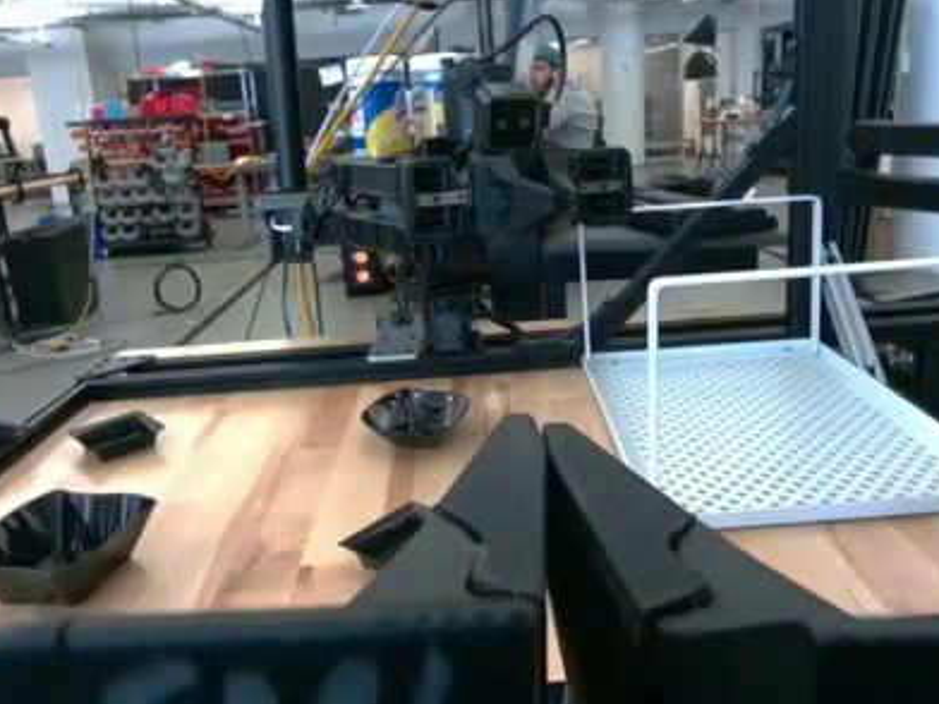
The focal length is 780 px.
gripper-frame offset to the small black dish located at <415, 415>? Left: 56 mm / down: 197 mm / forward: 397 mm.
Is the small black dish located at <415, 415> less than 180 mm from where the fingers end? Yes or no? No.
